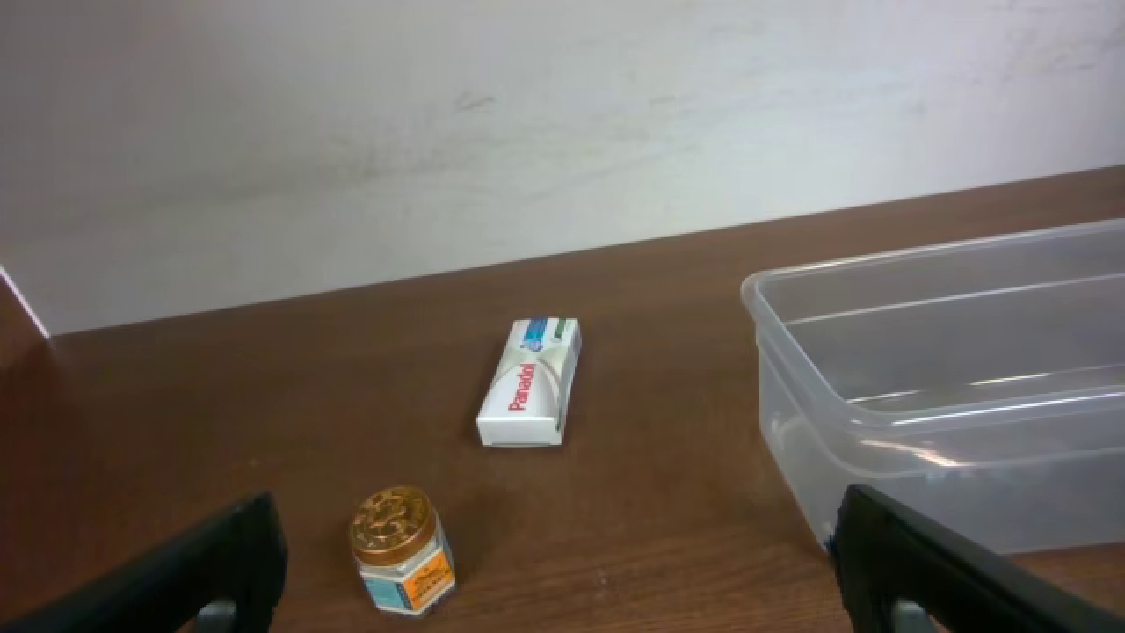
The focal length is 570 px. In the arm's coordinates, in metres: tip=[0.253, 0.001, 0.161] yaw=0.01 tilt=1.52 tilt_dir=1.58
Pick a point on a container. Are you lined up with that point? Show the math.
Container: pixel (943, 349)
Spot straight below the gripper: below the picture
Error right in the picture ≈ 0.213 m
Error up in the picture ≈ 0.222 m
Picture right, in the arm's axes = (cos(yaw), sin(yaw)) = (cos(0.01), sin(0.01)) = (1.000, 0.010)
Picture up, in the arm's axes = (-sin(yaw), cos(yaw)) = (-0.010, 1.000)
Move = error right · picture right + error up · picture up = 0.213 · (1.000, 0.010) + 0.222 · (-0.010, 1.000) = (0.211, 0.224) m
New position = tip + move = (0.253, 0.001) + (0.211, 0.224) = (0.464, 0.225) m
Distance to move = √(0.211² + 0.224²) = 0.308 m
Lined up (within 0.02 m)? 0.308 ≥ 0.02, so no
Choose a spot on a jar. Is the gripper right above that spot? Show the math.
Jar: pixel (399, 547)
Spot straight below the gripper: below the picture
Error right in the picture ≈ -0.087 m
Error up in the picture ≈ 0.101 m
Picture right, in the arm's axes = (cos(yaw), sin(yaw)) = (cos(0.01), sin(0.01)) = (1.000, 0.010)
Picture up, in the arm's axes = (-sin(yaw), cos(yaw)) = (-0.010, 1.000)
Move = error right · picture right + error up · picture up = -0.087 · (1.000, 0.010) + 0.101 · (-0.010, 1.000) = (-0.088, 0.100) m
New position = tip + move = (0.253, 0.001) + (-0.088, 0.100) = (0.165, 0.101) m
Distance to move = √((-0.088)² + 0.100²) = 0.133 m
Lined up (within 0.02 m)? 0.133 ≥ 0.02, so no
